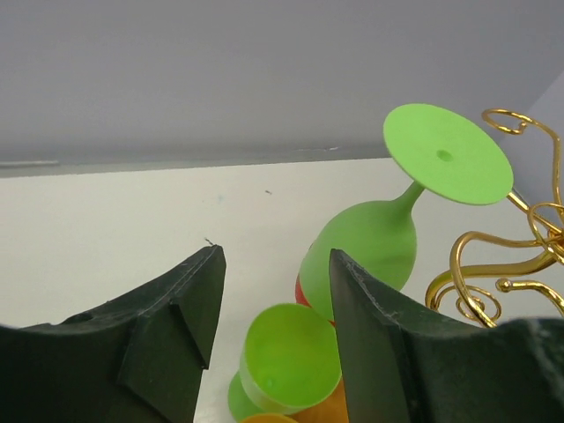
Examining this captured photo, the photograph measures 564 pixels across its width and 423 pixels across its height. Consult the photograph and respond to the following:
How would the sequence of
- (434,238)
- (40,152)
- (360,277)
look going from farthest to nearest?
(434,238) > (40,152) > (360,277)

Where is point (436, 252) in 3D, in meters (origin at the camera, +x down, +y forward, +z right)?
(0.067, 0.611, 0.268)

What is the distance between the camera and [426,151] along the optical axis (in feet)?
0.611

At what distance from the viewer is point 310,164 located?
68.9 centimetres

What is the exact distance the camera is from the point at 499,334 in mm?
37

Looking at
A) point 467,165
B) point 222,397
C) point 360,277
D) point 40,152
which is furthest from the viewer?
point 40,152

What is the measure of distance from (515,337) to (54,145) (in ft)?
2.164

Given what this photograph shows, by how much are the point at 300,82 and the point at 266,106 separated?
2.77 inches

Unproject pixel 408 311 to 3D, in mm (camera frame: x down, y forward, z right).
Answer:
(22, 79, 28)

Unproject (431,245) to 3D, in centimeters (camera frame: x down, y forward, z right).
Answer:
(5.5, 62.0, 26.2)

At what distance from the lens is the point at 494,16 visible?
1.913ft

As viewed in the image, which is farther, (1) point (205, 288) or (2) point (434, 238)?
(2) point (434, 238)

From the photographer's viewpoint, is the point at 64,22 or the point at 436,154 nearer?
the point at 436,154

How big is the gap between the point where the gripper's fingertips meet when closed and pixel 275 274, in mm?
371

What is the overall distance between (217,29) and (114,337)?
1.638ft

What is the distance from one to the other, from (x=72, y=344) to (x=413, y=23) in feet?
2.112

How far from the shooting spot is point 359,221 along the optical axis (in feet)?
0.805

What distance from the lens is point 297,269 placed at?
52.7cm

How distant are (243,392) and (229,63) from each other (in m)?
0.450

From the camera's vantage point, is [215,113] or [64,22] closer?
[64,22]

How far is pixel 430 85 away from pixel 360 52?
191 millimetres

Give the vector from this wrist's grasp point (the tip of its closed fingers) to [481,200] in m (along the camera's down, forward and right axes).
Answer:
(-0.023, 0.019, 0.101)

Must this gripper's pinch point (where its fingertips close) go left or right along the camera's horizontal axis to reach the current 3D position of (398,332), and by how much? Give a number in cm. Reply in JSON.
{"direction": "right", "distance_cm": 2.5}

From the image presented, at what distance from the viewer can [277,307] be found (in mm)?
305

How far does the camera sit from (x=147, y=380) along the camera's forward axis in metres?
0.075

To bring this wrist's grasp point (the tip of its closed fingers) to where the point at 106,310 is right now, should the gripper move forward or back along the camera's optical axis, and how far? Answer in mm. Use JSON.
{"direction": "back", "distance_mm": 69}

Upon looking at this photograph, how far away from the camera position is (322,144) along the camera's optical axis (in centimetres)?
72.7
